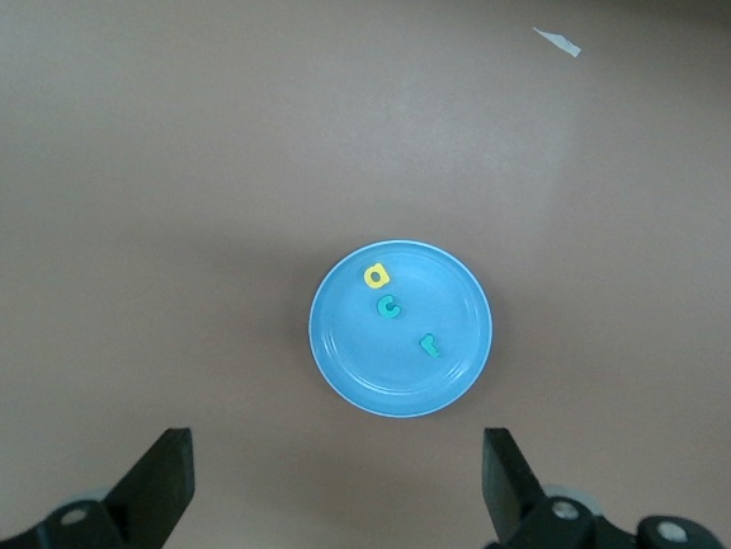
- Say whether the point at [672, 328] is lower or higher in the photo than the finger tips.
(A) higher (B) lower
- A
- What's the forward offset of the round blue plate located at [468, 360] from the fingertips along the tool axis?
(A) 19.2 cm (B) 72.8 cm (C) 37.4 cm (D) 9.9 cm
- C
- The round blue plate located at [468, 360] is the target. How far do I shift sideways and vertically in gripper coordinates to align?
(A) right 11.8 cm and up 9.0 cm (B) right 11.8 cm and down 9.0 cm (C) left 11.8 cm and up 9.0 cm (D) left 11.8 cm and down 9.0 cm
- B
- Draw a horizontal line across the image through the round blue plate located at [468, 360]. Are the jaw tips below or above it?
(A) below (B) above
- A
